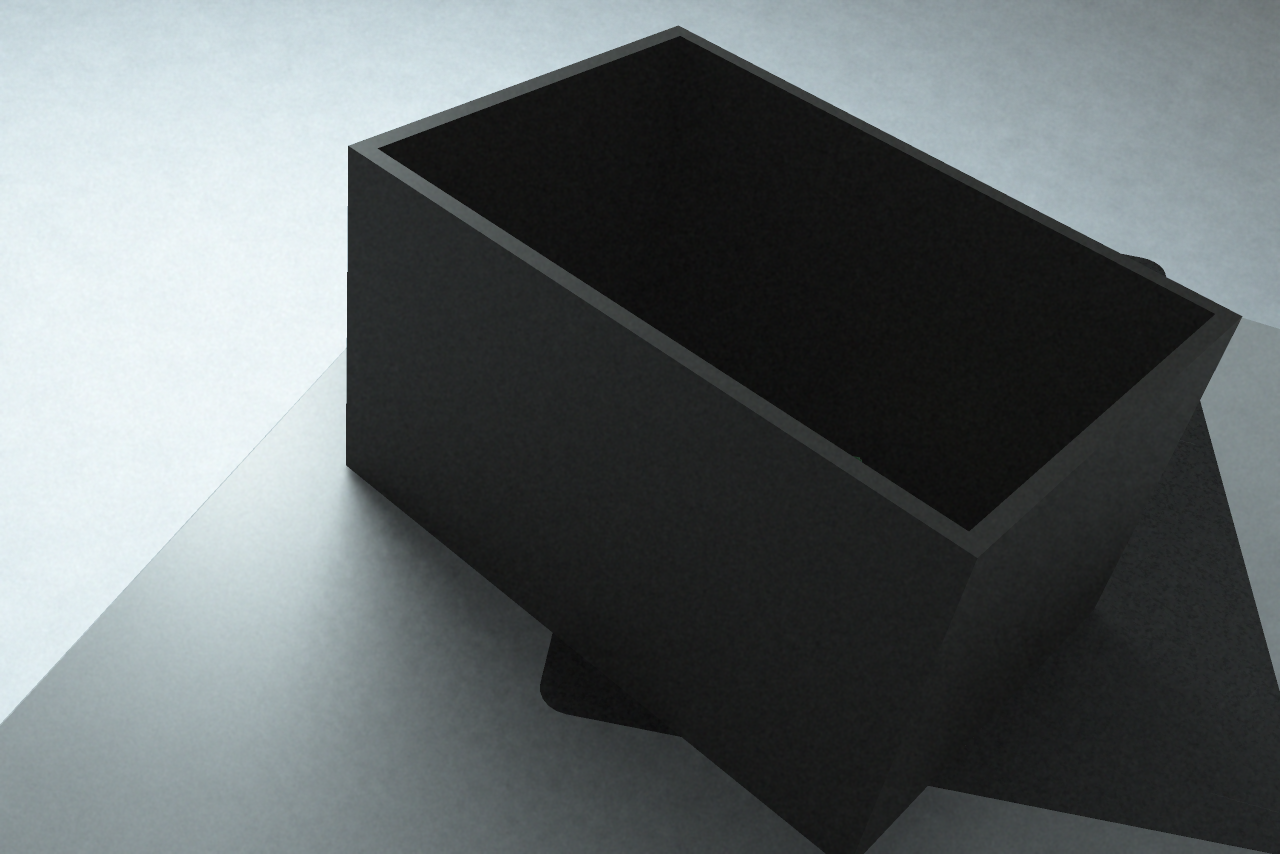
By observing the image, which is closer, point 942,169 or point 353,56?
point 942,169

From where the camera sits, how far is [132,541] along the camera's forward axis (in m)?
1.627

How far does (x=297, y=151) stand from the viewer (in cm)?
231.0

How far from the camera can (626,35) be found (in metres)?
2.803

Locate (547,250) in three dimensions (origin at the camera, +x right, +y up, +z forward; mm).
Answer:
(-58, 110, 891)

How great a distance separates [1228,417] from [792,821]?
0.516 meters

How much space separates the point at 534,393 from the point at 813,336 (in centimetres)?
26.1

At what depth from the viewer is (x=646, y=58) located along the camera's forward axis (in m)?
0.863

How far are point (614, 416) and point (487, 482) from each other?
125 millimetres

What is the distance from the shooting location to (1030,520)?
0.594 metres

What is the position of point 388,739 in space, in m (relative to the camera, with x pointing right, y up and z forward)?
(-0.127, -0.158, 0.720)

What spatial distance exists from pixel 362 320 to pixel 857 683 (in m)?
0.339

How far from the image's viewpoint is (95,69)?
2.419 meters

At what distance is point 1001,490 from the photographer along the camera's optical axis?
0.857 m

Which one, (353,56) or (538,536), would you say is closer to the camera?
(538,536)

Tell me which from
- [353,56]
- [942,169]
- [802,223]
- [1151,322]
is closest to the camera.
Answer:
[1151,322]

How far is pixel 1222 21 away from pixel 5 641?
9.625 ft

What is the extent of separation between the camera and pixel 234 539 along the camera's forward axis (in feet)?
2.653

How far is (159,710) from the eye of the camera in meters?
0.714

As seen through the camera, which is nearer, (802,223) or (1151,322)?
(1151,322)

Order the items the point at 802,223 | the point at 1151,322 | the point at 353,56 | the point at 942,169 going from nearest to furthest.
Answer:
the point at 1151,322, the point at 942,169, the point at 802,223, the point at 353,56

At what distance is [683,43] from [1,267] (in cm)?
142.4

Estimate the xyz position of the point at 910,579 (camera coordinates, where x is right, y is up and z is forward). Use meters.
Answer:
(0.111, -0.063, 0.587)
